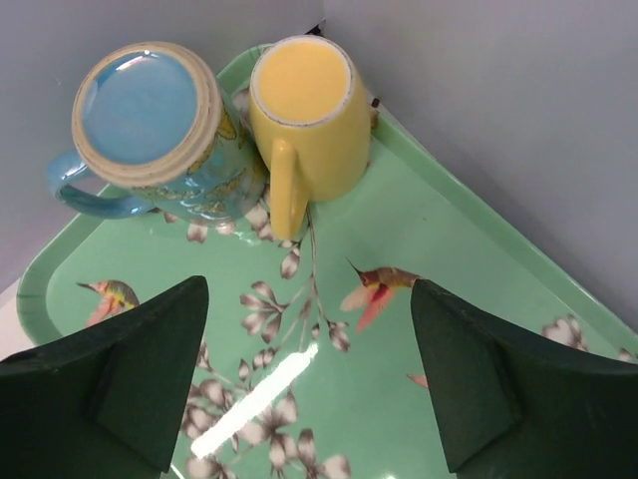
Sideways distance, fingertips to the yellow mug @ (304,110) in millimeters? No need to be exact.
4 millimeters left.
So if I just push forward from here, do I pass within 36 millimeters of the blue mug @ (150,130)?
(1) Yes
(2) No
2
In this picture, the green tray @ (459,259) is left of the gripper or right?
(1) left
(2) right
2
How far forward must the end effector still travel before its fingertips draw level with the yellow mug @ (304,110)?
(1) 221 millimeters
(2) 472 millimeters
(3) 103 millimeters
3
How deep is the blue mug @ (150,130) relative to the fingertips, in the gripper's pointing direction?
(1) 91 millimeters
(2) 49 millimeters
1
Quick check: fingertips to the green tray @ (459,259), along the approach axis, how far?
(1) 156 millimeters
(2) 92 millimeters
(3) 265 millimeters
2
